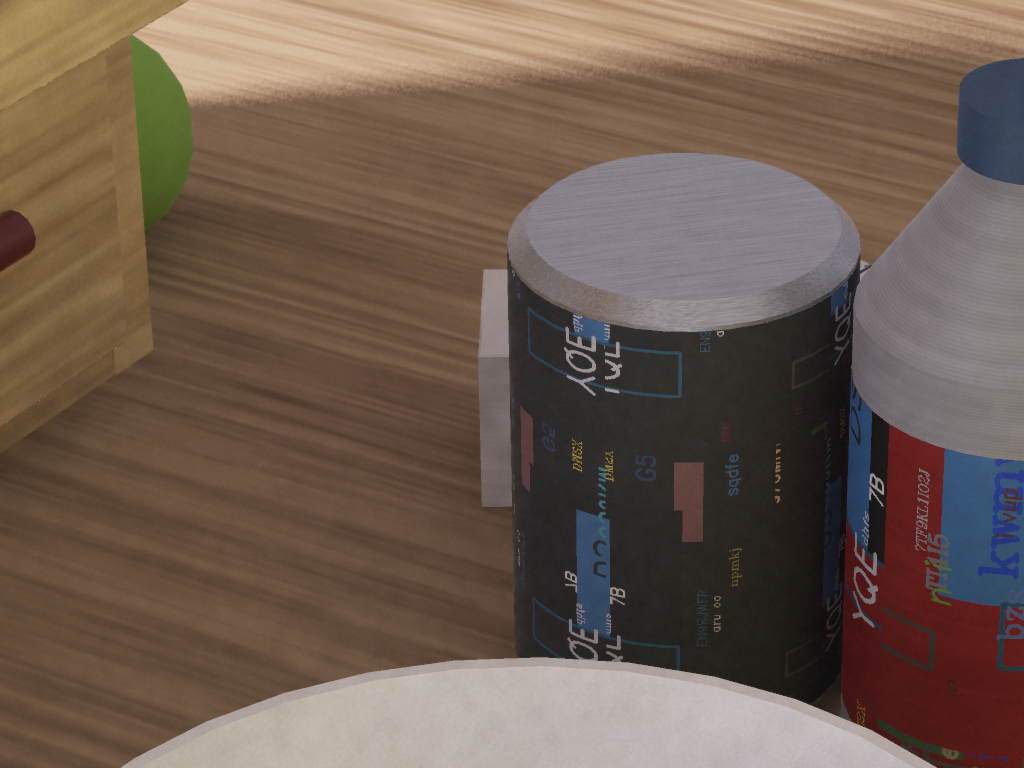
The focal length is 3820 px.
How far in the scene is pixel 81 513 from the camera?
2.989 ft

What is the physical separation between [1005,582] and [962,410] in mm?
39

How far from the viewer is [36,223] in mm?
903

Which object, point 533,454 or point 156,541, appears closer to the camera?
point 533,454

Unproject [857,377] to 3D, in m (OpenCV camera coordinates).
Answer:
(0.070, -0.001, 0.769)

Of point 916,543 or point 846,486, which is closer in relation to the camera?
point 916,543

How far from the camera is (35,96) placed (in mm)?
889

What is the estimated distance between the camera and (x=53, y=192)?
905 mm

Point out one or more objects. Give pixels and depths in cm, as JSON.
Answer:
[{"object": "can", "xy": [683, 420], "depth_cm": 77.9}]

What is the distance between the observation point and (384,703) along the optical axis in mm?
735

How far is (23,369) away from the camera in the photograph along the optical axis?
0.914 m

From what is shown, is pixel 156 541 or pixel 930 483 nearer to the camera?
pixel 930 483

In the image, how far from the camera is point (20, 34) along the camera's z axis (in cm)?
69.5

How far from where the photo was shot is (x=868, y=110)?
3.579 ft

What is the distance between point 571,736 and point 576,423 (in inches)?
3.06

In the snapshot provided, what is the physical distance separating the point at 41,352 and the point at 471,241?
0.152 meters

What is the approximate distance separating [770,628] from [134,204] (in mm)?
229

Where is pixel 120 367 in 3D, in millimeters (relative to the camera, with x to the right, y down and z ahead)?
(-99, -4, 968)
